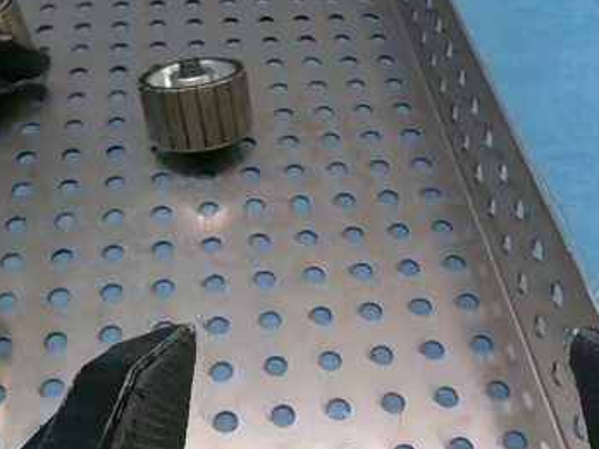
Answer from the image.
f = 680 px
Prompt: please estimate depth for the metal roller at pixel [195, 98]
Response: 200 mm.

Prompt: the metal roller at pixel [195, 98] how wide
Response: 32 mm.

